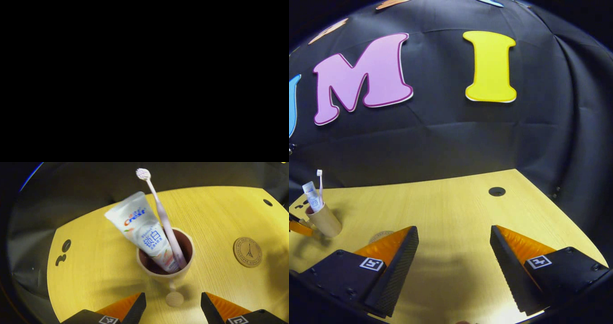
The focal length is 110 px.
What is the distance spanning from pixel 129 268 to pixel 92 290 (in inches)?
4.75

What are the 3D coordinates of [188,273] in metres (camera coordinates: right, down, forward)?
(0.086, 0.071, 0.207)

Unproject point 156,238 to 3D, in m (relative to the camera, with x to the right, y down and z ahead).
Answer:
(0.015, -0.006, 0.140)

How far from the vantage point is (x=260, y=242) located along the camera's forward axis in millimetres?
182

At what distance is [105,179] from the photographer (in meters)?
0.25

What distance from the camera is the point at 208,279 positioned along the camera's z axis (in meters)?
0.19

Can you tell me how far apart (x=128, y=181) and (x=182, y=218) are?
19.8 centimetres

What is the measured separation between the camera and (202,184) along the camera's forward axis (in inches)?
12.47

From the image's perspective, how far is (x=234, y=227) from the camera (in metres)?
0.23

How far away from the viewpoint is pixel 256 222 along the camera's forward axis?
217mm

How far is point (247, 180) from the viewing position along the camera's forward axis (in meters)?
0.24

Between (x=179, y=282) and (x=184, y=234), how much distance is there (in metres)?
0.12

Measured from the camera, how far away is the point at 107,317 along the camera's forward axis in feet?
0.24

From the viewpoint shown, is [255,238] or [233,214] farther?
[233,214]

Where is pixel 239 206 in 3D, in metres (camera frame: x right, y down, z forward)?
(0.313, -0.152, 0.262)

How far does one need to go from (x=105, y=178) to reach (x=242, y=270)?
433 mm

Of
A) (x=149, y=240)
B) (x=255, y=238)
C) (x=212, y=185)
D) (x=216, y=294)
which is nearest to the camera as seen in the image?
(x=149, y=240)

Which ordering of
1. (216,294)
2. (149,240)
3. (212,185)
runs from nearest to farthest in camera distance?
1. (149,240)
2. (216,294)
3. (212,185)

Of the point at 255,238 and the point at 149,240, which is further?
the point at 255,238

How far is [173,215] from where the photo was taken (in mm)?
294

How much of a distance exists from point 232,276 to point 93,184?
1.428ft
